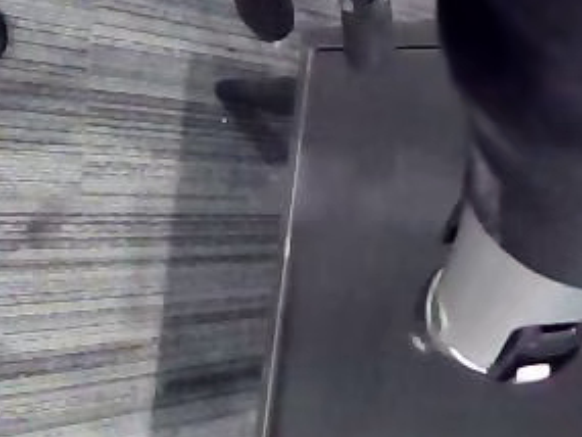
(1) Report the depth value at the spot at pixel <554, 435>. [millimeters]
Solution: 258 millimeters
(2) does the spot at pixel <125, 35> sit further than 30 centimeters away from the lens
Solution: yes
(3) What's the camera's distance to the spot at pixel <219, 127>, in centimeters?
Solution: 68.6 centimeters
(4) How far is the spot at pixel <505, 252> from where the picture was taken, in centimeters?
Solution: 7.4 centimeters
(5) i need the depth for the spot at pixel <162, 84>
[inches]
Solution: 25.6 inches
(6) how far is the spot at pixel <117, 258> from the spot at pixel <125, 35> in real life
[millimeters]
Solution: 216 millimeters
